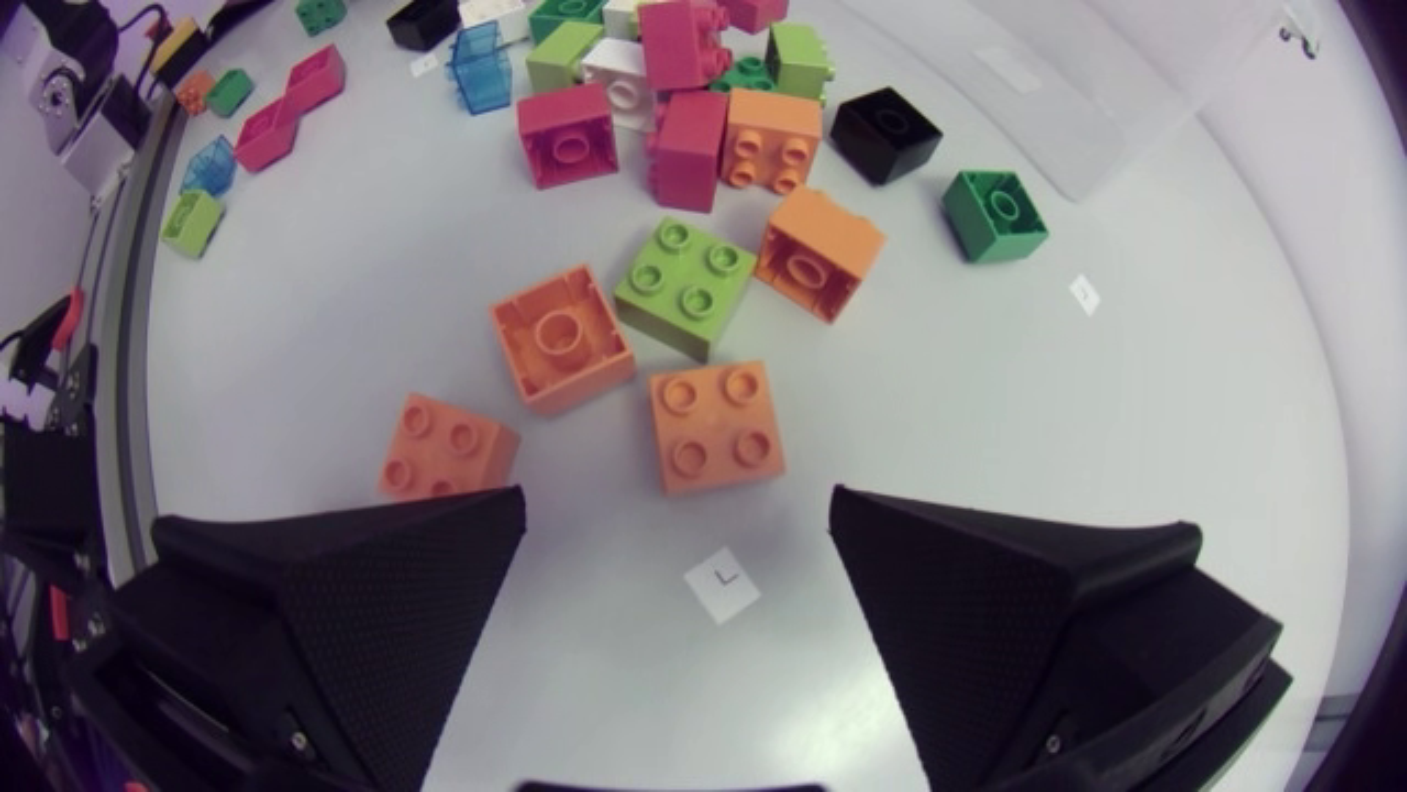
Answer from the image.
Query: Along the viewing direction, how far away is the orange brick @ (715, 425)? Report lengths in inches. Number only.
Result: 5.0
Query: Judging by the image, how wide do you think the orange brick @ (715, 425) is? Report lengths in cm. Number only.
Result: 3.2
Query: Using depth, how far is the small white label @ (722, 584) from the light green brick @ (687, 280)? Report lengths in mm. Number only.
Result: 87
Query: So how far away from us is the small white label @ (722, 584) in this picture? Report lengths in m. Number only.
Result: 0.132
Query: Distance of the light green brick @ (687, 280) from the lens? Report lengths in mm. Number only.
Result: 141
